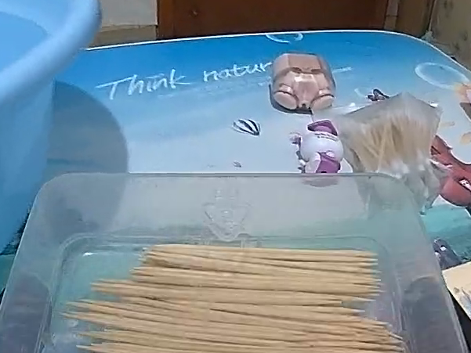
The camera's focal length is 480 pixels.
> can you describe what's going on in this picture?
a clear plastic container holding a pile of thin pointed wooden sticks sits at the front of a blue printed table. behind it are a small purple and white figure, a skin-toned molded piece and a clear bag with more sticks. part of a light blue tub shows on the left, and something red is at the right edge.
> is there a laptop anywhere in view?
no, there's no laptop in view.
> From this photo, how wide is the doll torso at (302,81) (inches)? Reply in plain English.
It measures about 1.6 inches.
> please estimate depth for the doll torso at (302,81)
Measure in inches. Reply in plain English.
About 11.7 inches.
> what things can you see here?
a clear container, thin wooden sticks, a clear bag of sticks, a small purple and white figure, a skin-toned molded piece, a light blue tub, something red and a blue table.
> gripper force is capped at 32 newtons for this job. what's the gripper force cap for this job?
it's capped at 32 newtons.
